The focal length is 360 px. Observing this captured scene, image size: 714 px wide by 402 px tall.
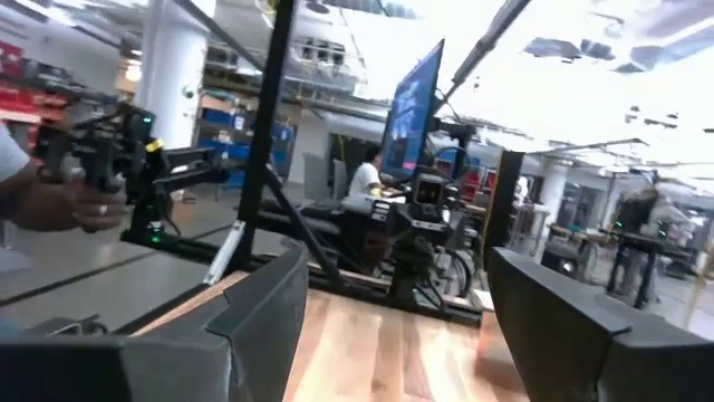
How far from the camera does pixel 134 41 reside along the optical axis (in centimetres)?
516.7

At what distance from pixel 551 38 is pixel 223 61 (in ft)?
14.719

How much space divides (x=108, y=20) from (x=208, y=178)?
216.16 inches

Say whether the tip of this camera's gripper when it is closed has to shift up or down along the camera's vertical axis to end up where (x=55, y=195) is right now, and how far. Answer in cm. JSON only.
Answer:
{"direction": "up", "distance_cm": 2.9}

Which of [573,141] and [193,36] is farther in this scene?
[573,141]

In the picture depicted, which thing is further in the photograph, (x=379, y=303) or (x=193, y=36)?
(x=193, y=36)

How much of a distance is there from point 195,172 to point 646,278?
4.729 meters

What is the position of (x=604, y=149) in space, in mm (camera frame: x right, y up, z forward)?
(3206, 703, 4739)

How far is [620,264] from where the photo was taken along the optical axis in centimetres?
410.6

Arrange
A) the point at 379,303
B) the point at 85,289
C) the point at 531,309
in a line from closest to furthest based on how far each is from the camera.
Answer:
the point at 531,309 < the point at 379,303 < the point at 85,289

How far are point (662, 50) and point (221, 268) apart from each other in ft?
17.130

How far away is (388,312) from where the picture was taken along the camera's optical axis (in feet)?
2.361

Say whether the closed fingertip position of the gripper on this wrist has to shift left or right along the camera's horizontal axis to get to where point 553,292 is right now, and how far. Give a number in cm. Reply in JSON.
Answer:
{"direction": "right", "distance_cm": 2.9}

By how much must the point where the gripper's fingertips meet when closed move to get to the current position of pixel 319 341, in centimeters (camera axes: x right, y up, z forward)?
(-7.4, -19.1, 43.5)

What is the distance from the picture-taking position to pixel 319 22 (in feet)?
16.394

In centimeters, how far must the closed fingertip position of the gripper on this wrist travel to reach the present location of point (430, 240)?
49.8

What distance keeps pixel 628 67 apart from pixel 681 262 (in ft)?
7.801

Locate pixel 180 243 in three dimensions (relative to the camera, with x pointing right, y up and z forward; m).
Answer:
(-0.421, -0.097, 0.834)

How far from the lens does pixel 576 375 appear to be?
2.67 inches

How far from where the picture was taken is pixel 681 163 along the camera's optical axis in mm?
4629

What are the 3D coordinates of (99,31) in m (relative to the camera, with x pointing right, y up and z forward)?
(-3.546, 2.305, 4.840)

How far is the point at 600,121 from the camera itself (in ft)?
15.642

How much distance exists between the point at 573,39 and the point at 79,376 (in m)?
5.220

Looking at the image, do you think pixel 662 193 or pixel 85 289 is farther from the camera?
pixel 662 193

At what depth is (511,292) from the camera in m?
0.091

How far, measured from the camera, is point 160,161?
79.9cm

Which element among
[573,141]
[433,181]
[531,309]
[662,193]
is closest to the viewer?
[531,309]
